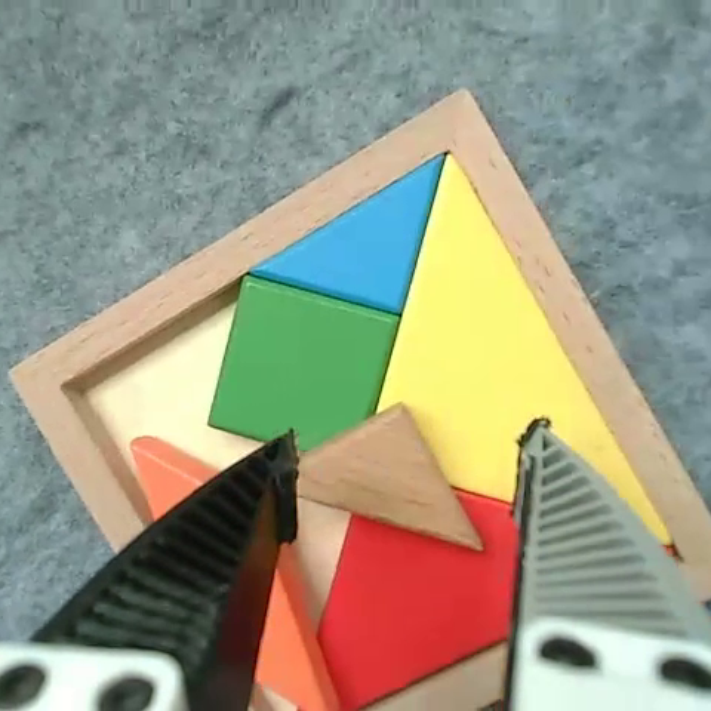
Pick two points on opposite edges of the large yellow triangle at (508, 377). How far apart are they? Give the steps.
Real size ≈ 3.4 cm
Edge pixels: (420, 428), (561, 348)
Size in the image = √((561 - 420)² + (428 - 348)²) = 162 px
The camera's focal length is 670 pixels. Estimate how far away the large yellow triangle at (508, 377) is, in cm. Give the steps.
Distance = focal length · real size / size in the image = 670 · 3.4 / 162 = 14.1 cm
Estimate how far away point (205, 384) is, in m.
0.16
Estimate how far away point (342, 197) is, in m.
0.14
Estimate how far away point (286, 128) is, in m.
0.15
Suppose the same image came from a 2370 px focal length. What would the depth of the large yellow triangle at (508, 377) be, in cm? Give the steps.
Distance = focal length · real size / size in the image = 2370 · 3.4 / 162 = 49.7 cm
